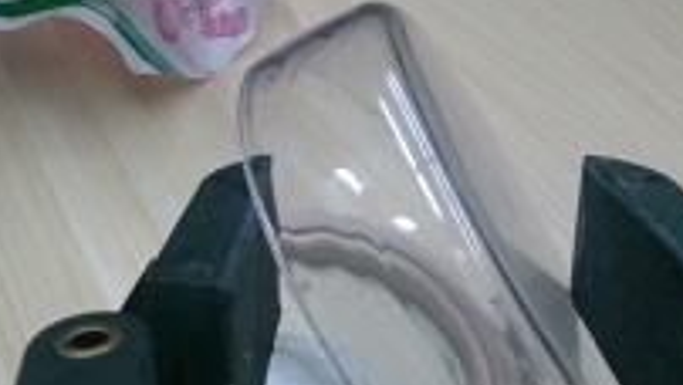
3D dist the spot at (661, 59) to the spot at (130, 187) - 33.2 cm
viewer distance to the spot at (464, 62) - 39.1 cm
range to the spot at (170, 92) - 32.2 cm
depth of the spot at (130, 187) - 27.9 cm
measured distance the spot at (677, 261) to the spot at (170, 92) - 27.4 cm
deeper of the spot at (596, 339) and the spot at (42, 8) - The spot at (42, 8)
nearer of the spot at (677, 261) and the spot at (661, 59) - The spot at (677, 261)
